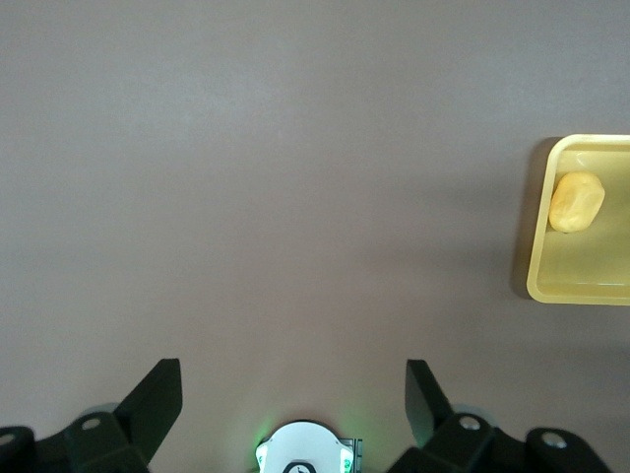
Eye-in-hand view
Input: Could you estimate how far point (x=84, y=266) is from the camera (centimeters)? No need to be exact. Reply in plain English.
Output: From the viewpoint of this photo, point (x=84, y=266) is 64 centimeters away.
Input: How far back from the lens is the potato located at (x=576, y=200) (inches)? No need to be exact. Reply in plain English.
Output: In camera coordinates, the potato located at (x=576, y=200) has a depth of 21 inches.
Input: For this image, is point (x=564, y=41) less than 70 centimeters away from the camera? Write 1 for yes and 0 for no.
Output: 1
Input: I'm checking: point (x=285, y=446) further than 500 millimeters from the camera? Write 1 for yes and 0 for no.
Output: 1
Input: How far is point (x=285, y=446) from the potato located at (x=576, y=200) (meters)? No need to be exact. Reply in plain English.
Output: The actual distance between point (x=285, y=446) and the potato located at (x=576, y=200) is close to 0.61 meters.
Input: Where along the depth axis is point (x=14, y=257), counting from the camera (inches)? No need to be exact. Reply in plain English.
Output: The distance between the lens and point (x=14, y=257) is 25 inches.
